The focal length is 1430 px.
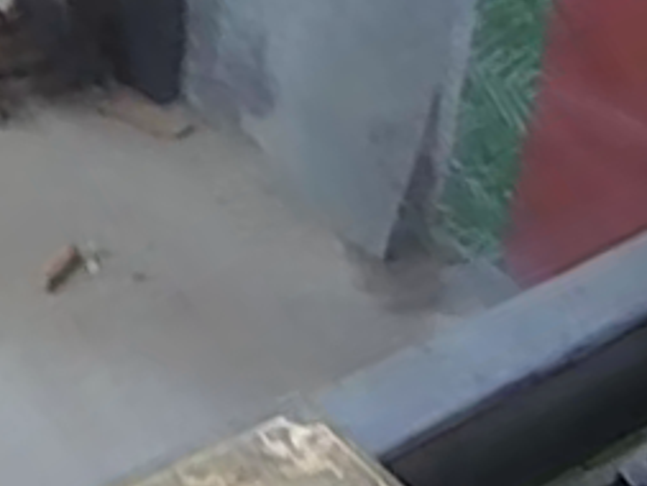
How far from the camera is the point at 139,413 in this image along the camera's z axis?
8.500 feet

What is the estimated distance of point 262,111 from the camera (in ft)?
9.669

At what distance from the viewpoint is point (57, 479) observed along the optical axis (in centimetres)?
250.2

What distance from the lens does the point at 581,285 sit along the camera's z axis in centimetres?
114.0

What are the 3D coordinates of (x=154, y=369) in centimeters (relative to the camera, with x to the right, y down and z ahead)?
(-30.5, 23.0, 261.9)

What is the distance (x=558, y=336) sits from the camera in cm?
104.6

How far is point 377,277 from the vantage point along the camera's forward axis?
278.7 centimetres

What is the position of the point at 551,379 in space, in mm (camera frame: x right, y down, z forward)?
(135, 82, 932)

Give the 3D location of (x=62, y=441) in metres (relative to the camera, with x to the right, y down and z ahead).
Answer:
(-0.454, 0.350, 2.513)

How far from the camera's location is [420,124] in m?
2.722

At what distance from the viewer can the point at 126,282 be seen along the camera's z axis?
263.0 cm

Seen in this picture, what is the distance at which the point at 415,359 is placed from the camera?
1.067 meters
